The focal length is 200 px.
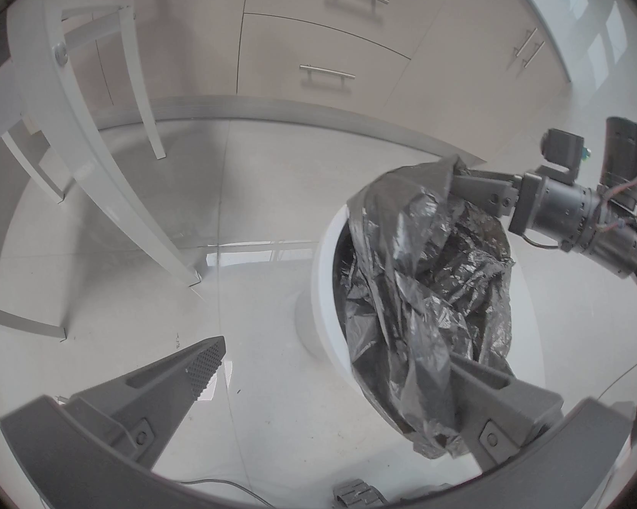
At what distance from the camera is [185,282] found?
30.2cm

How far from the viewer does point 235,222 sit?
0.402m

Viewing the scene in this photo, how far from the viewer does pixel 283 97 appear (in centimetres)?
45.6

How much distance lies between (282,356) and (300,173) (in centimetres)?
44.7

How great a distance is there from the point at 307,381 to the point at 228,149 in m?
0.594

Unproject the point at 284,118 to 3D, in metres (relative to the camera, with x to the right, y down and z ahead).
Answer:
(-0.113, -0.461, 0.575)

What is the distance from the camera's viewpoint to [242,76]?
373 mm

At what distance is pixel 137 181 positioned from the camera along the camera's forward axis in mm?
361

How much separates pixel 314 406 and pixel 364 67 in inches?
31.51

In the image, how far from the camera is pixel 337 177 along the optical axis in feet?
1.798

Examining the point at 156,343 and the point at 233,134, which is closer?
the point at 156,343

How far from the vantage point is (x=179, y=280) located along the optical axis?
322mm

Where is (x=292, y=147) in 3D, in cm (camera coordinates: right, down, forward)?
(-7.7, -32.3, 54.6)

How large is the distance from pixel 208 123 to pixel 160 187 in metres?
0.283

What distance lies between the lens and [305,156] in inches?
21.53

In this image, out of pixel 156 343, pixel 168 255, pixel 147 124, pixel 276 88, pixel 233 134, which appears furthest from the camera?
pixel 233 134

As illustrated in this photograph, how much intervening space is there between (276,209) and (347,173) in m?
0.264

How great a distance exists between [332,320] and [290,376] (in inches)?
10.18

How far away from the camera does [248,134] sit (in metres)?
0.522

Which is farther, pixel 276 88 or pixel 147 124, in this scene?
pixel 276 88

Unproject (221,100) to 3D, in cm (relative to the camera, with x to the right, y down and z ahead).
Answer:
(-29.5, -46.9, 46.0)

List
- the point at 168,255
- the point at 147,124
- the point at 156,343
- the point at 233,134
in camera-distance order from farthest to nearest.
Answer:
the point at 233,134
the point at 147,124
the point at 156,343
the point at 168,255

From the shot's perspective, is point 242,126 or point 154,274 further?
point 242,126
